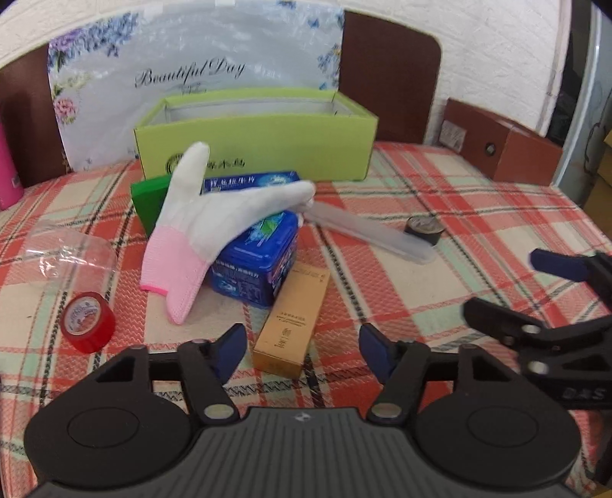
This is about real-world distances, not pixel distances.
The distance separating the spot at column 333, row 401 and the spot at column 532, row 146 is roughly 572 millimeters.
The camera sees the spot at column 333, row 401 at a depth of 161 millimeters.
The distance between the lens and the spot at column 532, row 224 is 353 millimeters.
Measured from the camera, the spot at column 194, row 239 is 177 millimeters away.
The depth at the spot at column 177, row 249 is 189 millimeters.
